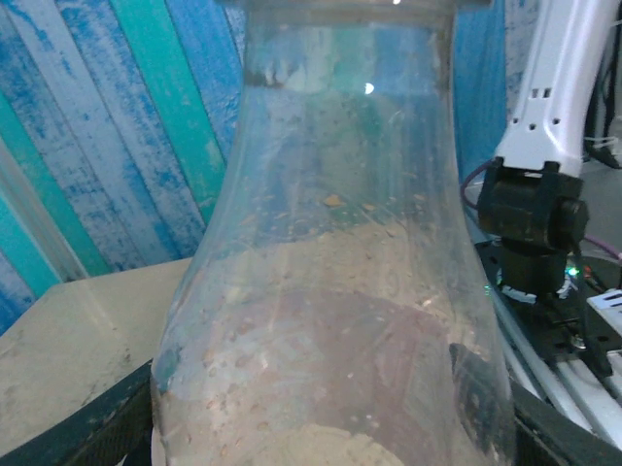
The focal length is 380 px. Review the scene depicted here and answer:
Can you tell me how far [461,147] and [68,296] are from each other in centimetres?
74.9

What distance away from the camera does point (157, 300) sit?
59.6cm

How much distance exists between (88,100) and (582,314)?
2.474 feet

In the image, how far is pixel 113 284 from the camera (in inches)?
26.75

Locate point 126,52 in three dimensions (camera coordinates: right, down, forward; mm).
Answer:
(-294, -286, 594)

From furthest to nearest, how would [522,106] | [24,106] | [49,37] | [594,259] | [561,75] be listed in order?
[24,106] > [49,37] > [594,259] > [522,106] > [561,75]

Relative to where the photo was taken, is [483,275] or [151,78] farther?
[151,78]

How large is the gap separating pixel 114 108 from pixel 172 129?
10.1 centimetres

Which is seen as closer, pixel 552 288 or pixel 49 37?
pixel 552 288

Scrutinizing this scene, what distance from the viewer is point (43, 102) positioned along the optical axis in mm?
637

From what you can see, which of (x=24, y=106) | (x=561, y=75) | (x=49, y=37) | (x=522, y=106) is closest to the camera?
(x=561, y=75)

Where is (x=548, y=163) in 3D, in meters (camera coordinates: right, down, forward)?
(0.204, -0.060, 0.325)

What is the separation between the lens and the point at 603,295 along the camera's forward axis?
393 mm

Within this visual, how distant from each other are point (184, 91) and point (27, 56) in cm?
25.2

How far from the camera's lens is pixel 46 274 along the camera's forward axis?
2.435 ft

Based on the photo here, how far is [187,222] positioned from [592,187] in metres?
0.696

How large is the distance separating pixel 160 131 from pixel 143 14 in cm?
17.8

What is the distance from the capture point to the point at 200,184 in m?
0.698

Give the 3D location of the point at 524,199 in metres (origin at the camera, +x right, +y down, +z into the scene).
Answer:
(0.189, -0.030, 0.336)

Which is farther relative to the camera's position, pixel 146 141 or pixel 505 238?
pixel 146 141

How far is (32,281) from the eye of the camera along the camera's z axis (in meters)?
0.708

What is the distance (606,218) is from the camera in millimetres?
511

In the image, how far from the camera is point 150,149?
0.668m
